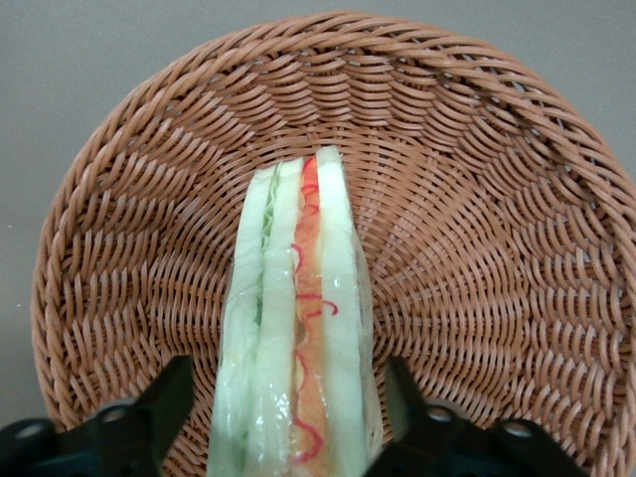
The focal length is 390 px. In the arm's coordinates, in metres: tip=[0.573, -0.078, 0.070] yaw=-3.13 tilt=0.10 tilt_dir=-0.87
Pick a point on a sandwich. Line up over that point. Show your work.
Sandwich: pixel (299, 329)
Going straight down, the gripper lands at: (292, 367)
Error right in the picture ≈ 0.007 m
Error up in the picture ≈ 0.025 m
Picture right, in the arm's axes = (cos(yaw), sin(yaw)) = (cos(-3.13), sin(-3.13)) = (-1.000, -0.012)
Picture up, in the arm's axes = (-sin(yaw), cos(yaw)) = (0.012, -1.000)
Move = error right × picture right + error up × picture up = 0.007 × (-1.000, -0.012) + 0.025 × (0.012, -1.000) = (-0.007, -0.025) m
Goal = tip + move = (0.573, -0.078) + (-0.007, -0.025) = (0.566, -0.103) m
Length of the move = √((-0.007)² + (-0.025)²) = 0.026 m
Lined up before moving (within 0.02 m)? 0.026 ≥ 0.02, so no
